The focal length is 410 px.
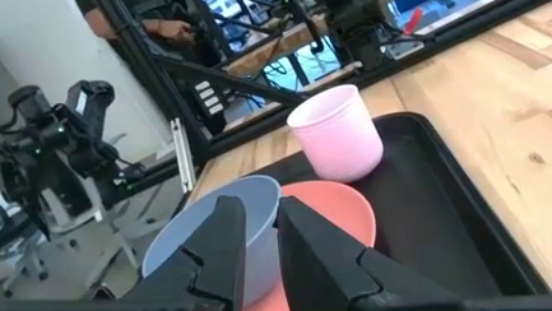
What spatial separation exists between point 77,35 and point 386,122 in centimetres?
394.0

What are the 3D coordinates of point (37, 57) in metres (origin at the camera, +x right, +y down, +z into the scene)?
(-2.392, -0.980, 3.907)

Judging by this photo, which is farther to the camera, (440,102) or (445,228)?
(440,102)

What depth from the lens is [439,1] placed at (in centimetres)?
387.3

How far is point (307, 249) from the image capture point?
78 millimetres

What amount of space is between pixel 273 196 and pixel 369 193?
11.1cm

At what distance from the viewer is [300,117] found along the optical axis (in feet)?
1.633

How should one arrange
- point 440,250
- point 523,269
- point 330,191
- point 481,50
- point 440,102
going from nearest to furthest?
1. point 523,269
2. point 440,250
3. point 330,191
4. point 440,102
5. point 481,50

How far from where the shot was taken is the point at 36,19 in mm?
3760

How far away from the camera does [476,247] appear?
0.322 metres

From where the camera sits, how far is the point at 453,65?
2.093ft

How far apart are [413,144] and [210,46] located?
1733 mm

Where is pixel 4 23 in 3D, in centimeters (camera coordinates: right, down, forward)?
(-271.4, -132.1, 384.1)

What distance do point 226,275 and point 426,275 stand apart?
290mm

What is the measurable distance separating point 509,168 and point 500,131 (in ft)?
0.223

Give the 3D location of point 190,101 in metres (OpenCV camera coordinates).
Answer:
(-0.172, -0.108, 0.816)

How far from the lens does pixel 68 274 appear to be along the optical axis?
2979 mm

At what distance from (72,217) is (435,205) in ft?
7.724

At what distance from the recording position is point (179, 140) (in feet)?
2.616

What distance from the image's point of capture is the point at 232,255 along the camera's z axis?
0.240 feet

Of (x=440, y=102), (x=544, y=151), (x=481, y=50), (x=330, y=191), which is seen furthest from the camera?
(x=481, y=50)

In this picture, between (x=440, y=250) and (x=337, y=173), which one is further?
(x=337, y=173)

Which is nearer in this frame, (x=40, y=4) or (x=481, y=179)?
(x=481, y=179)
